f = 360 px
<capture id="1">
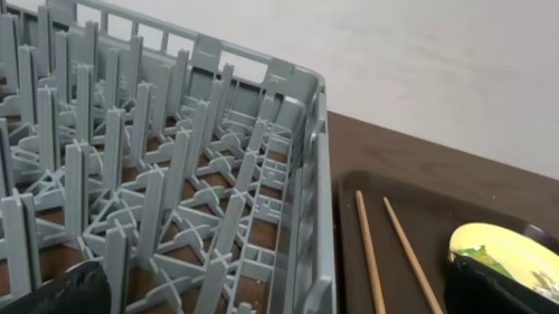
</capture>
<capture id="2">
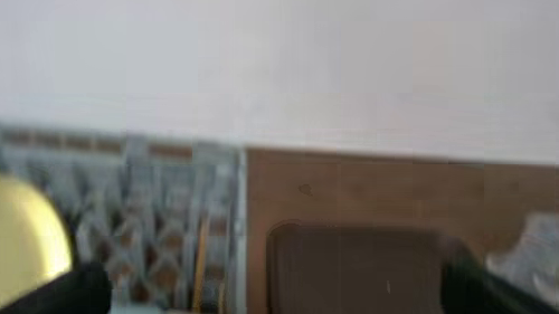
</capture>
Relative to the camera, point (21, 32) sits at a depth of 507mm.
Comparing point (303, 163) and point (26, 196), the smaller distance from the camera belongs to point (26, 196).
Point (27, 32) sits 508mm from the camera.
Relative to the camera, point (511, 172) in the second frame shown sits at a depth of 739mm.
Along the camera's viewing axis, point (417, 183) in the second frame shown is 658mm out.
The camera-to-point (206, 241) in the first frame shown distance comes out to 305mm.
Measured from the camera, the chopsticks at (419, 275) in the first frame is 346mm away.
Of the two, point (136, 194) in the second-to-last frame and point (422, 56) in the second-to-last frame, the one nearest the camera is point (136, 194) in the second-to-last frame.
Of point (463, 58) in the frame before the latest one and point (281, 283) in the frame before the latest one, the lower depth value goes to point (281, 283) in the frame before the latest one.
